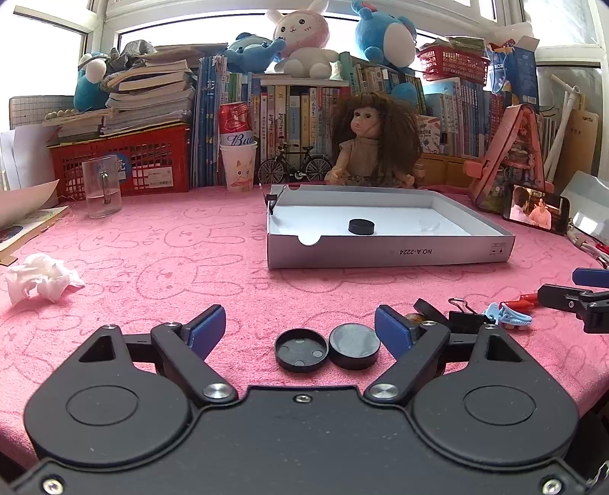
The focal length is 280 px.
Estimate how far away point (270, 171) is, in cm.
62.7
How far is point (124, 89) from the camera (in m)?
0.46
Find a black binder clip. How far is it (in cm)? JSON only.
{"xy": [466, 320], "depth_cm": 16.8}
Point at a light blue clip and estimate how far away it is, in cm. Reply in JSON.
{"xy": [508, 315], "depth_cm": 18.1}
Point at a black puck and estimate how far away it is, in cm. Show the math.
Pixel: (361, 227)
Endpoints: (348, 227), (374, 227)
Size in pixels = 374 − 348 = 26 px
Real size ≈ 3.3 cm
Depth = focal length × real size / size in pixels = 280 × 3.3 / 26 = 35.5 cm
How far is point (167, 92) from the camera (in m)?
0.49
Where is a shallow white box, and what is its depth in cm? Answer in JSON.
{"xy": [388, 253], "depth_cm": 27.1}
